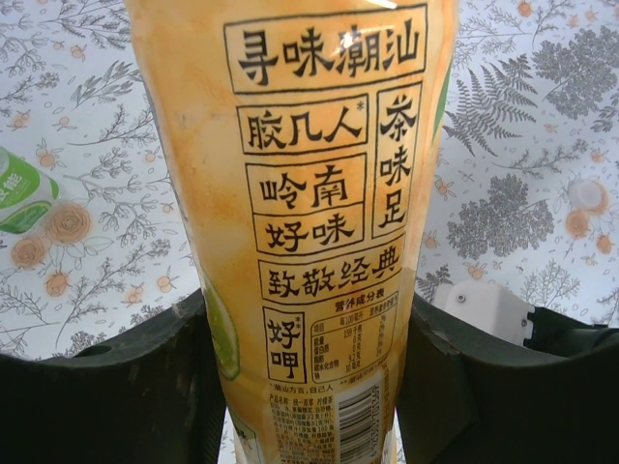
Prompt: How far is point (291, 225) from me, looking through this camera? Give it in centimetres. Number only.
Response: 6.1

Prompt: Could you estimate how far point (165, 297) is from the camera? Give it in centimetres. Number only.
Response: 35.0

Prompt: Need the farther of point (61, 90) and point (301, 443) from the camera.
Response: point (61, 90)

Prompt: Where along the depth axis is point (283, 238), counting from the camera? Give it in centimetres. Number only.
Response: 6.3

